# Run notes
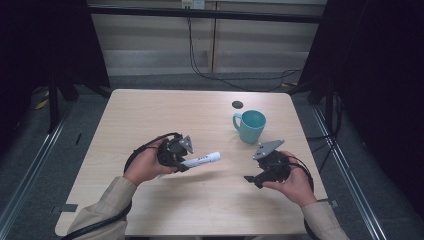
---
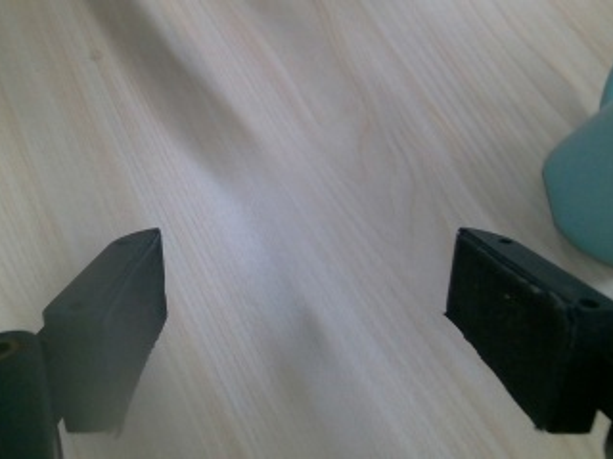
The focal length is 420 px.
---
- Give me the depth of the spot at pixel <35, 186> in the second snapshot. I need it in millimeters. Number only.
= 162
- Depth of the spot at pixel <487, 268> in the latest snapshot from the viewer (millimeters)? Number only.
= 91
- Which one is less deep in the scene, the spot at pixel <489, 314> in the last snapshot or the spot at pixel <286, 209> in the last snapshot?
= spot at pixel <489, 314> in the last snapshot
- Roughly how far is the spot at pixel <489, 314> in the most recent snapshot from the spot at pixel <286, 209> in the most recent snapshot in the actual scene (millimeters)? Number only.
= 107
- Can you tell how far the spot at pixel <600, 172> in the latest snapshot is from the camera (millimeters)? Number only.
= 183
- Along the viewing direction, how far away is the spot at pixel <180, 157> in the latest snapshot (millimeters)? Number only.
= 181
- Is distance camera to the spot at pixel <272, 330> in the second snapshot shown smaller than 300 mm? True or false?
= true
